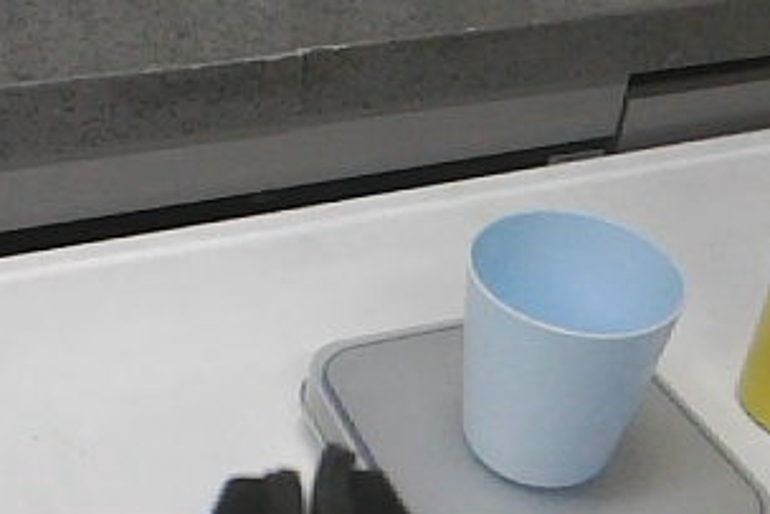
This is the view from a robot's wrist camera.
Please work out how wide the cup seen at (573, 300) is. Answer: 2.5 in.
